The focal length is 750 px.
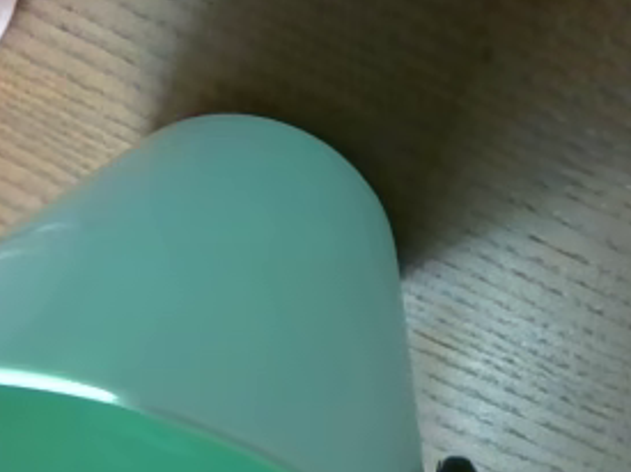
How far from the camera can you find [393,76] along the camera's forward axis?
0.132m

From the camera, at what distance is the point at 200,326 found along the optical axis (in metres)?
0.078

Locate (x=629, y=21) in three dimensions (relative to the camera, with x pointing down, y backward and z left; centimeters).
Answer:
(-3.5, -11.6, -5.1)

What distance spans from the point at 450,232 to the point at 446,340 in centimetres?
2.6

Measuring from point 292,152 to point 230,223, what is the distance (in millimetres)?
35

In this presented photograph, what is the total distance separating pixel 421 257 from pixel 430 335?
0.019m

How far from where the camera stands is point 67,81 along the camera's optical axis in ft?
0.498

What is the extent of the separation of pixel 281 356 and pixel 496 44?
72 millimetres

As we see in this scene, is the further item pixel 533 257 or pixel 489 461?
pixel 489 461

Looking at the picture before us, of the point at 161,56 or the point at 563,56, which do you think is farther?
the point at 161,56

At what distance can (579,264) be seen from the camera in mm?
140

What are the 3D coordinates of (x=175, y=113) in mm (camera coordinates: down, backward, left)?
(-24, -149, 27)

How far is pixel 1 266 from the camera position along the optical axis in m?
0.085

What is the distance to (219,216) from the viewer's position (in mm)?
99

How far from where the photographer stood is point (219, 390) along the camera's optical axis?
0.071m

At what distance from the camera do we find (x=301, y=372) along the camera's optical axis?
0.259 feet

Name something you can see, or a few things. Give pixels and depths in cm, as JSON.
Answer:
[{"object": "cup", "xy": [122, 395], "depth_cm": 6.7}]

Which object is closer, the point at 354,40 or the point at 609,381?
the point at 354,40
